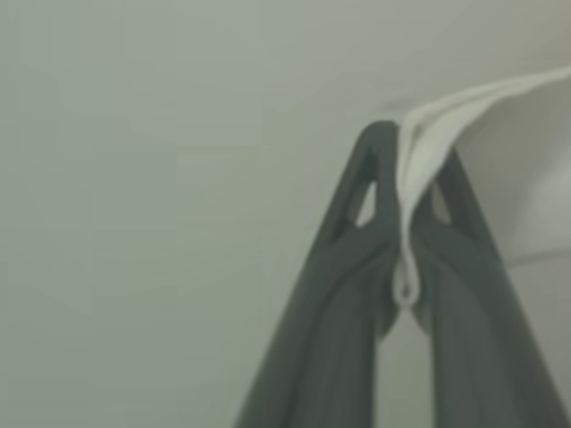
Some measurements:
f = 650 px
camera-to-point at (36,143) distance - 35.3cm.
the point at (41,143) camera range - 35.3cm.
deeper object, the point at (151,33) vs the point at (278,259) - The point at (278,259).
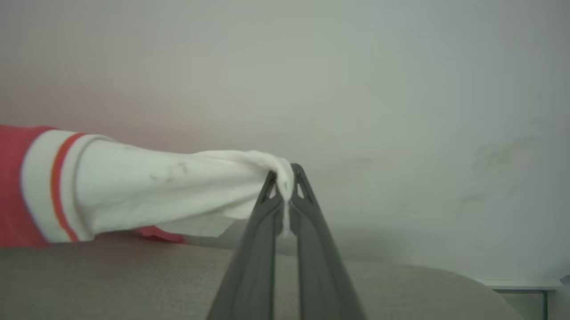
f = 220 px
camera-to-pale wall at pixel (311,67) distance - 22.6cm.
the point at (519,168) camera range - 30.4cm.
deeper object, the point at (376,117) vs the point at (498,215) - The point at (498,215).
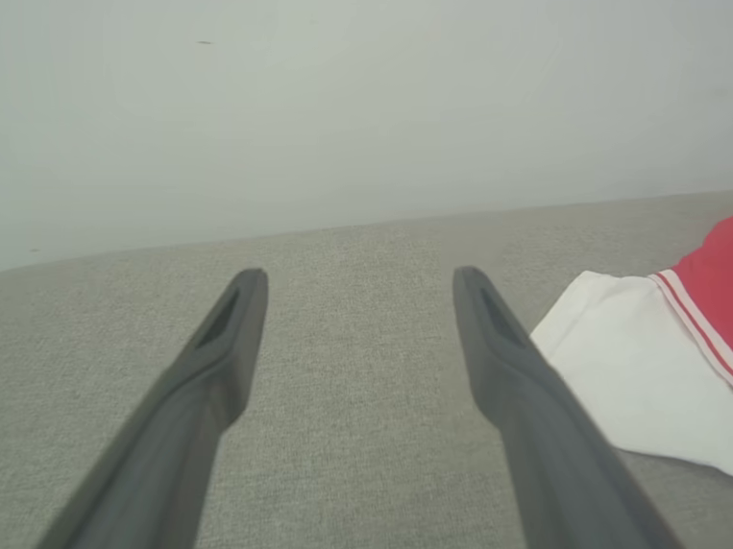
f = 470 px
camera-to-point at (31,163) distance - 54.2cm.
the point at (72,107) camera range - 51.4cm.
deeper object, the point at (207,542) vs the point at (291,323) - The point at (291,323).
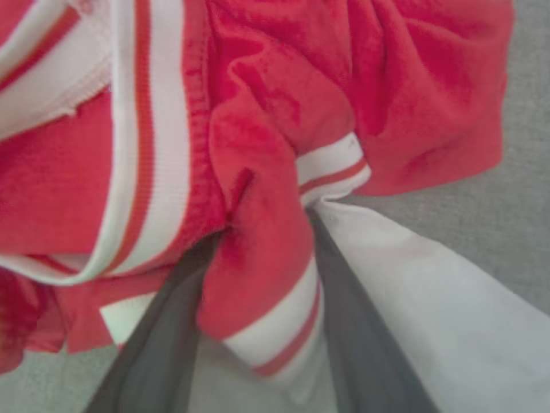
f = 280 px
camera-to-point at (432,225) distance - 9.3cm.
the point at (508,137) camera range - 9.2cm.
